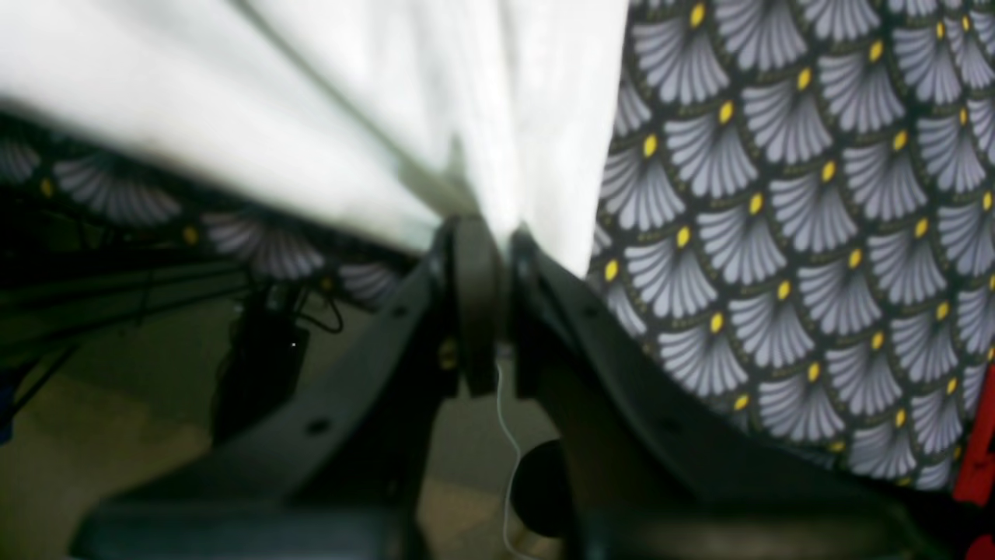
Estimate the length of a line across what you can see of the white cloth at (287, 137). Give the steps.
True size ≈ 13.7 cm
Opposite edges: (85, 137), (609, 137)
Apparent size = 609 − 85 = 524 px
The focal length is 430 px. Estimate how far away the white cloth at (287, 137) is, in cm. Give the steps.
Distance from the camera = focal length × true size ÷ apparent size = 430 × 13.7 ÷ 524 = 11.2 cm
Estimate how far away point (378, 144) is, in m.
0.111
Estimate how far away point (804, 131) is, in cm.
13.0
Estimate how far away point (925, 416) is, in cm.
15.2
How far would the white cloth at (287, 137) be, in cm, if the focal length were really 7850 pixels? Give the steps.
Distance from the camera = focal length × true size ÷ apparent size = 7850 × 13.7 ÷ 524 = 205.2 cm
